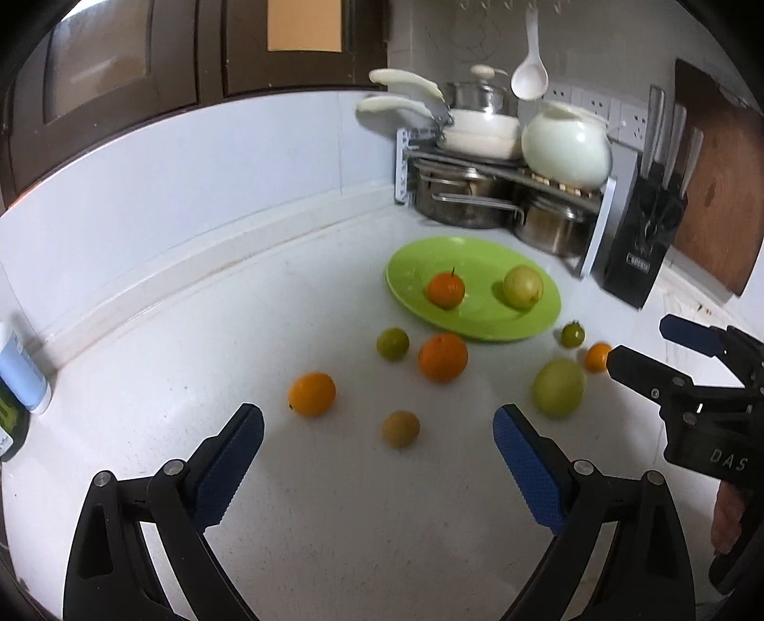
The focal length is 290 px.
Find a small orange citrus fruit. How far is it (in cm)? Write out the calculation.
Position in the image: (444, 357)
Endpoints: (425, 375), (461, 339)
Size in pixels = √((461 - 425)² + (375 - 339)²) = 51 px
Real size ≈ 4.2 cm
Depth = focal length × real size / size in pixels = 290 × 4.2 / 51 = 23.9 cm
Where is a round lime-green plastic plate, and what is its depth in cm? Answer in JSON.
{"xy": [483, 315], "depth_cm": 30.6}
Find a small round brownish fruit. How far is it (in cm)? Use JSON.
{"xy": [401, 425], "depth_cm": 19.0}
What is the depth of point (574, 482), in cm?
5.7
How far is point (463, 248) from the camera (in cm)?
41.0
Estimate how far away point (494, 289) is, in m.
0.345
